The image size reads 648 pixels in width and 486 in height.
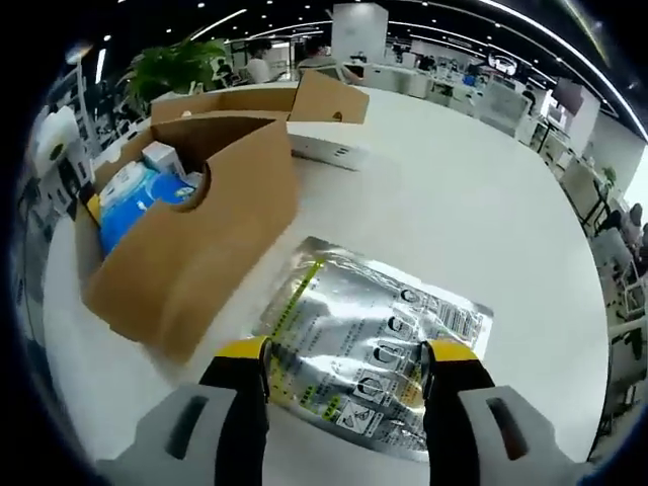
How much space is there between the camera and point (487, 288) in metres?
0.148

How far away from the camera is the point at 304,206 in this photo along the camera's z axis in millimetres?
197

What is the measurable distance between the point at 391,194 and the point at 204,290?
190mm

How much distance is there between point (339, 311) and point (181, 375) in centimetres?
12.7

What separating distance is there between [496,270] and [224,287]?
225 mm

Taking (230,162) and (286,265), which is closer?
(230,162)

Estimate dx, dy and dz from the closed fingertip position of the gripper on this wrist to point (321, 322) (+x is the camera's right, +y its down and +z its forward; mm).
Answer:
(-21, -8, 1)

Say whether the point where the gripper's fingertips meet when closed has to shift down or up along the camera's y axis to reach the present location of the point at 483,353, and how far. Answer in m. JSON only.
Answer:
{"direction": "down", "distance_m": 0.023}

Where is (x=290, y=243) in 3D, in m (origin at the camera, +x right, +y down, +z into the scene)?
(-0.038, -0.003, 0.169)

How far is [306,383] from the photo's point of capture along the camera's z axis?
0.341 feet

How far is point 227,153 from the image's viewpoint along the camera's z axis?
0.087m

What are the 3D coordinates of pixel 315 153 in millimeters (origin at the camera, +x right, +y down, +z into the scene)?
(-27, -118, 252)

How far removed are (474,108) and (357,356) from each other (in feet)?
6.684

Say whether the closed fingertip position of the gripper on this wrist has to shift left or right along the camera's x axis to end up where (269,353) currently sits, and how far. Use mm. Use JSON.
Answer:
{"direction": "left", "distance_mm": 46}

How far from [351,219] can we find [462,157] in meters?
0.256

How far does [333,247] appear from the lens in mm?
168

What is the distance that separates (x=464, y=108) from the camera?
1.615 m

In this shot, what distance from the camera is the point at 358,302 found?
13.8 centimetres

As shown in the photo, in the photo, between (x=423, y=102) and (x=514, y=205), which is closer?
(x=514, y=205)

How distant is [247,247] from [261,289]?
0.032 meters

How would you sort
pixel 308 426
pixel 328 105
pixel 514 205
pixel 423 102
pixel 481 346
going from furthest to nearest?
pixel 423 102 > pixel 514 205 > pixel 328 105 > pixel 481 346 > pixel 308 426

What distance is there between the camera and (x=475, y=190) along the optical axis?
23.3 centimetres

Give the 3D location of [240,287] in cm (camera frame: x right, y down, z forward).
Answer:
(-7.0, 2.9, 14.2)

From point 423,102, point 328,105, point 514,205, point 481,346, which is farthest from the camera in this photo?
point 423,102

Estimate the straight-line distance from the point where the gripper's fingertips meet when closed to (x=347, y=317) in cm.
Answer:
1.2

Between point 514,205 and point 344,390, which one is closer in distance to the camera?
point 344,390

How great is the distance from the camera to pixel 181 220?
0.077 metres
